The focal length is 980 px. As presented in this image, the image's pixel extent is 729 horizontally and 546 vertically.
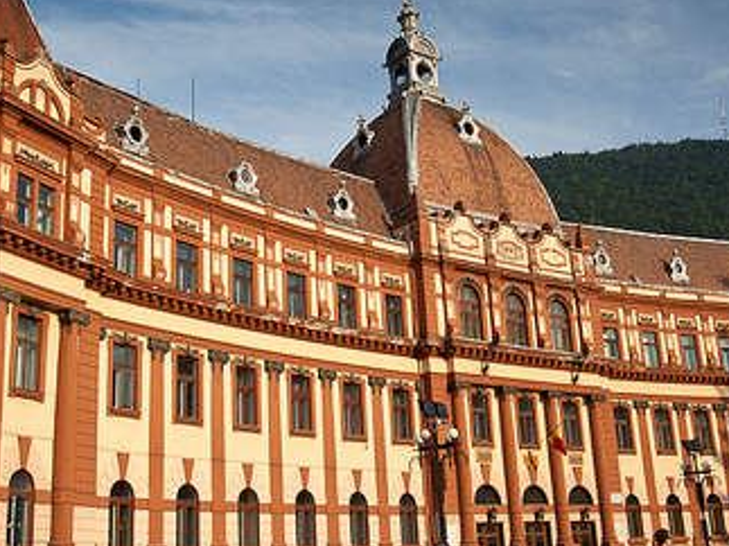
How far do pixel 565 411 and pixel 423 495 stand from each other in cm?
1056

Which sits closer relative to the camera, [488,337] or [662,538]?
[662,538]

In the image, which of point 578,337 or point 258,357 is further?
point 578,337

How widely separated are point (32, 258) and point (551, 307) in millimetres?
30239

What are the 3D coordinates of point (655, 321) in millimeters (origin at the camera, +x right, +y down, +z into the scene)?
(17096, 2837, 58559)

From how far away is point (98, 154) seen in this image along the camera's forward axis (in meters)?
35.0

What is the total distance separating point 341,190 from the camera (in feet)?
160

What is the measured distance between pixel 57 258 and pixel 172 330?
676 cm

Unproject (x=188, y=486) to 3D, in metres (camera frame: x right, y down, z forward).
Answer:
(-6.50, 7.87, 36.26)

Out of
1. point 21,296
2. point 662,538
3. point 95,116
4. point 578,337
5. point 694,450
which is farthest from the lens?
point 578,337

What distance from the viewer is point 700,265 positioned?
6448cm

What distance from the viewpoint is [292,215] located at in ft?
143

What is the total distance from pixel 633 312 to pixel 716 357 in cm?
651

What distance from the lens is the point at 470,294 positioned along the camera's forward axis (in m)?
50.1

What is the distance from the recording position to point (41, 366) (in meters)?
31.0

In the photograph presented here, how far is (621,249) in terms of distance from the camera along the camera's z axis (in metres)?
61.9

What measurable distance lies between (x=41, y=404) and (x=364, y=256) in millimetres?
19285

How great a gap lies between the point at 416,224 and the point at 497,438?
11.2 metres

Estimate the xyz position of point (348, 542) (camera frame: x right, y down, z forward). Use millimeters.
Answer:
(-676, 11318, 41545)

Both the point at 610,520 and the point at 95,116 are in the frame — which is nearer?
the point at 95,116

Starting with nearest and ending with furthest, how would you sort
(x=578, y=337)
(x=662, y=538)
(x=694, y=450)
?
(x=662, y=538) → (x=694, y=450) → (x=578, y=337)

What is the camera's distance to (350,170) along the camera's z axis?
5743 centimetres

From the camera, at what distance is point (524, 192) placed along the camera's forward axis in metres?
56.3
